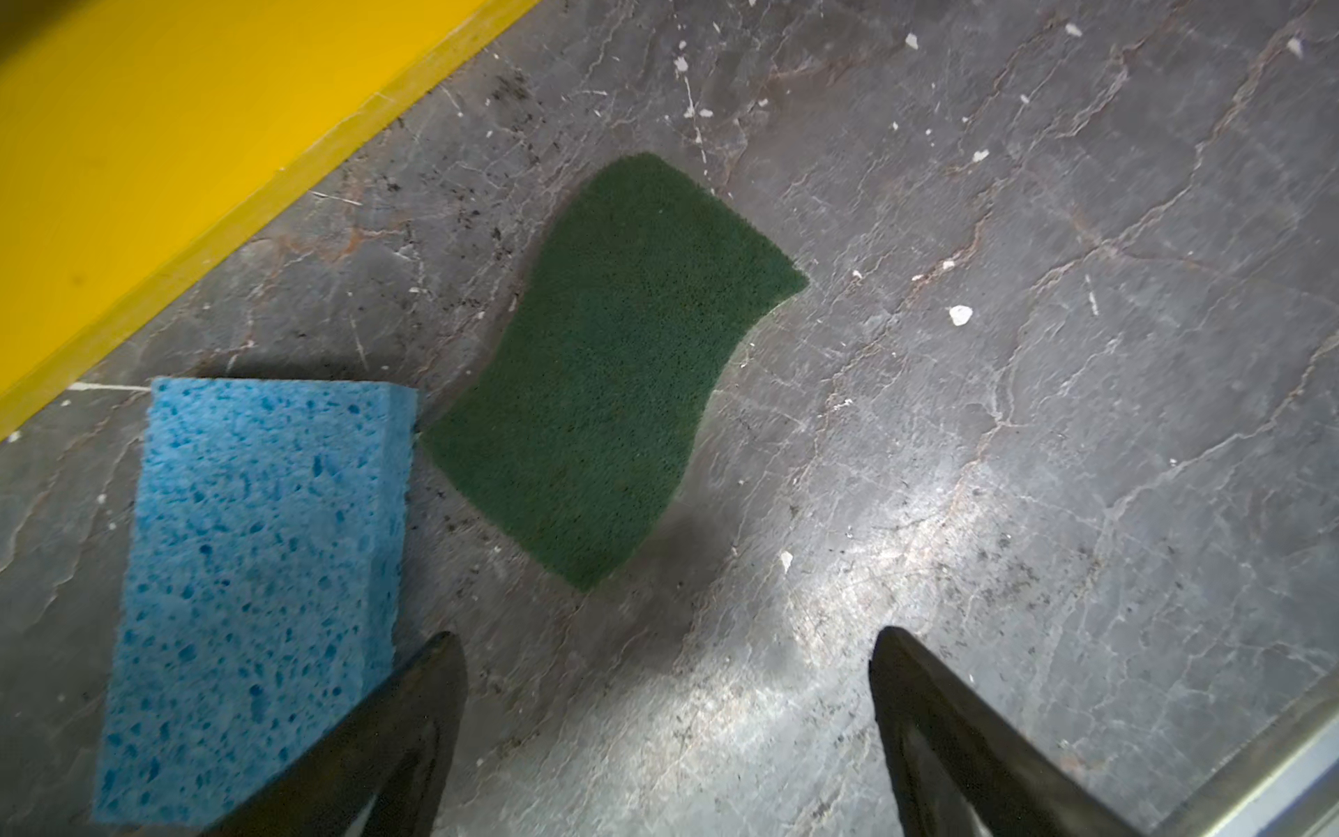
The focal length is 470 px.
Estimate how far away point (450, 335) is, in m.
0.163
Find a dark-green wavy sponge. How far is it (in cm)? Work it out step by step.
Pixel: (615, 362)
Edge pixels: (504, 532), (716, 197)
Apparent size = √((716 - 504)² + (532 - 197)²) = 396 px
Real size ≈ 11.1 cm
Distance = focal length × real size / apparent size = 470 × 11.1 / 396 = 13.2 cm
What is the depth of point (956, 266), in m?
0.162
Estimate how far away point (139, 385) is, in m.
0.163
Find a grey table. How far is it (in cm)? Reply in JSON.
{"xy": [1014, 436], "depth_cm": 15.5}
